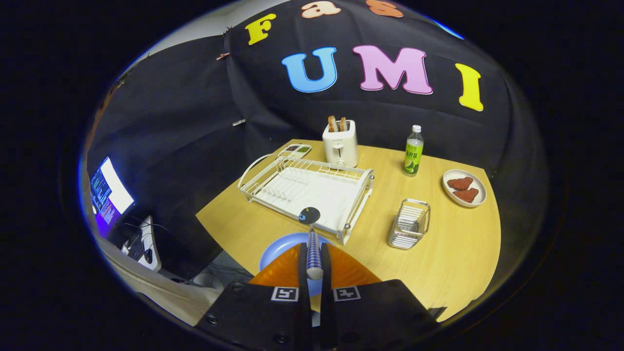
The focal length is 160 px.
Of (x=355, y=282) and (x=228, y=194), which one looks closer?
(x=355, y=282)

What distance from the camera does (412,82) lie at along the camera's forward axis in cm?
47.6

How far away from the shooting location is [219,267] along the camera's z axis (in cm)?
96.6

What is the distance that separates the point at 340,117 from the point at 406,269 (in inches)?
32.02

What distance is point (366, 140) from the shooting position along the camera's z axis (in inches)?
31.90

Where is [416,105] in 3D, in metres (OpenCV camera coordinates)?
(0.462, -0.404, 0.548)

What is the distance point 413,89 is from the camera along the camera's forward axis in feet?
1.644

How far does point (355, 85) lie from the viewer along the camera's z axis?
0.618 metres

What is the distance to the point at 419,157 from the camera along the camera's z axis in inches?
18.14

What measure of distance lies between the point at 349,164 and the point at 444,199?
38.5cm

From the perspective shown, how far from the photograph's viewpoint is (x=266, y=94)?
2.824 ft

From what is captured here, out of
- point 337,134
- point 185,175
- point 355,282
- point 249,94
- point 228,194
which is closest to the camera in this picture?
point 355,282

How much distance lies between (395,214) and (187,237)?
4.030ft

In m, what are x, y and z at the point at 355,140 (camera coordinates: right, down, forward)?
(0.143, -0.172, 0.552)

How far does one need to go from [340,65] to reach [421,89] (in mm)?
406

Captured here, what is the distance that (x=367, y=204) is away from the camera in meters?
0.464

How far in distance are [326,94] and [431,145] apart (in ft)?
2.020

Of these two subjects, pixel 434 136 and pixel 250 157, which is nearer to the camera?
pixel 434 136

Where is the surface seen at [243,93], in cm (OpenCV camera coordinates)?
(-51.5, -71.9, 88.6)

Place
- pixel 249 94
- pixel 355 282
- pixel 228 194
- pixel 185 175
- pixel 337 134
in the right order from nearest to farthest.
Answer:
pixel 355 282, pixel 337 134, pixel 228 194, pixel 185 175, pixel 249 94

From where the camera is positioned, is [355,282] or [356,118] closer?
[355,282]

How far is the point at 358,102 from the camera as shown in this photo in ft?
2.227

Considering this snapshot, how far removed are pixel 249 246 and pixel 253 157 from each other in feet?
2.792
